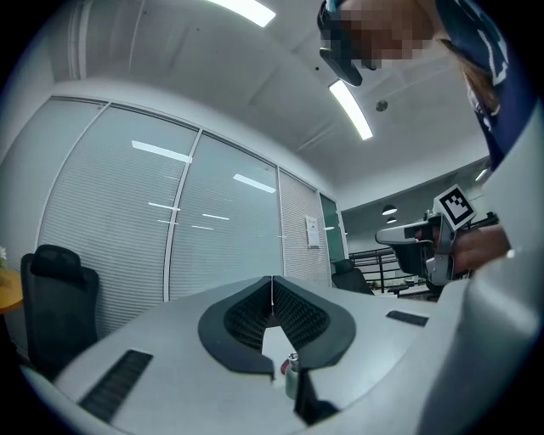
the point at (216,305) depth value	6.2 cm
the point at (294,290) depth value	8.1 cm
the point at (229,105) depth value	151.6 cm
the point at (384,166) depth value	225.0 cm
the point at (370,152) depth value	247.7 cm
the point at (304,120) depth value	216.6 cm
